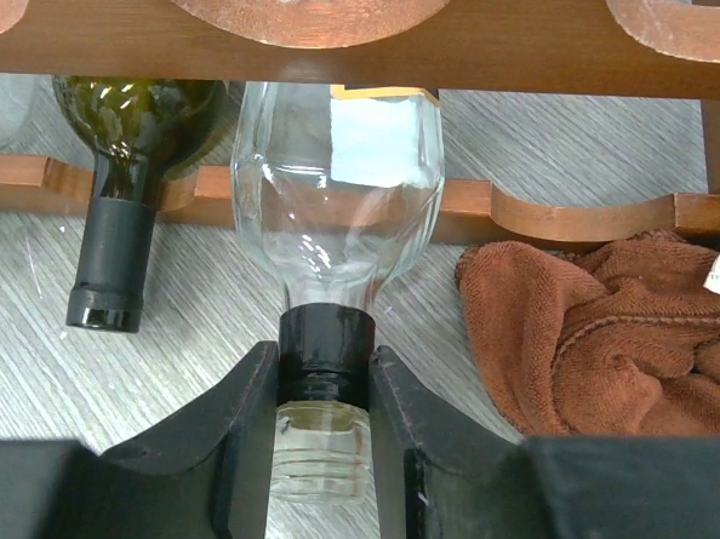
> In image coordinates, must the dark bottle seen at [143, 121] move up or down to reach the brown cloth seen at [618, 353]?
[A] down
[B] up
[A] down
> For the brown cloth seen at [618, 353] to end up at the dark bottle seen at [143, 121], does it shift right or left?
[A] left
[B] right
[A] left
